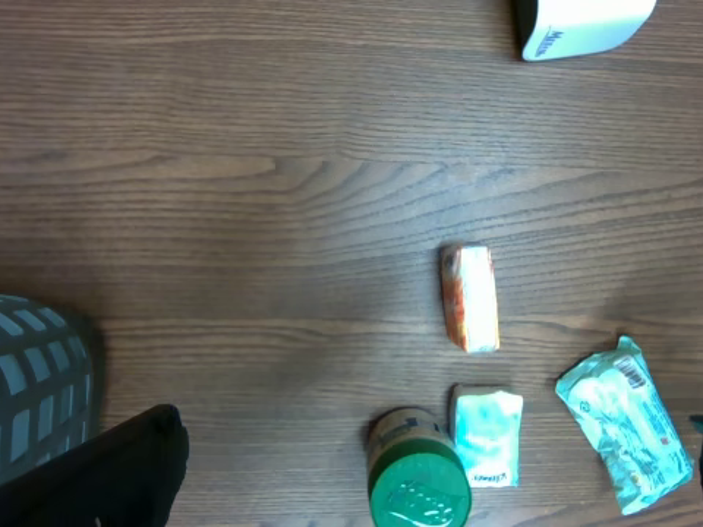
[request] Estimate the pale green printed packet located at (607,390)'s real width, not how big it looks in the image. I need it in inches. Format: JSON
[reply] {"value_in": 2.5}
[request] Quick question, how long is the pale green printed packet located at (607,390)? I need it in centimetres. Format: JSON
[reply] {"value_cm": 11.8}
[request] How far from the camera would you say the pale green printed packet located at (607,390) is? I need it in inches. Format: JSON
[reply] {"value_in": 14.6}
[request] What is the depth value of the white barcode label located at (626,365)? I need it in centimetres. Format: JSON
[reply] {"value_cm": 37.3}
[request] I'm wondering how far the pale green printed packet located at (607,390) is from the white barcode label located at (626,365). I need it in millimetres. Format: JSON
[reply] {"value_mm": 25}
